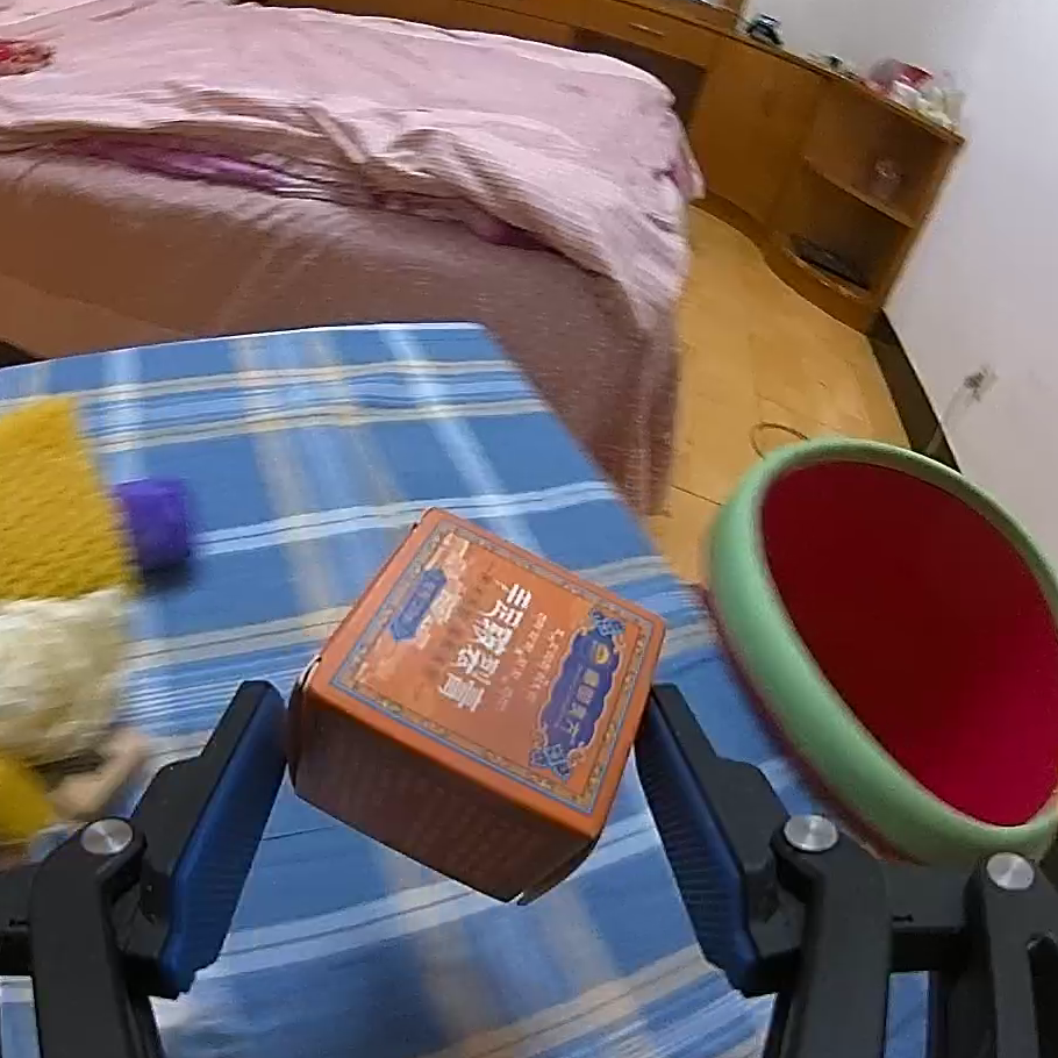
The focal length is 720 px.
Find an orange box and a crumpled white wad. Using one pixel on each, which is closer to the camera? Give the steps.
Orange box: at (477, 709), depth ≈ 9.9 cm
Crumpled white wad: at (22, 674), depth ≈ 16.2 cm
Compare the depths: 9.9 < 16.2
Answer: orange box
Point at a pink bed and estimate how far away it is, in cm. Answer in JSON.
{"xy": [243, 140], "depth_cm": 78.2}
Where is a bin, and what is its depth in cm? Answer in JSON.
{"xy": [919, 640], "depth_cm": 39.2}
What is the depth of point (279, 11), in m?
1.880
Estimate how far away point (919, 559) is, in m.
0.376
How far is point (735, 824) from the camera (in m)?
0.079
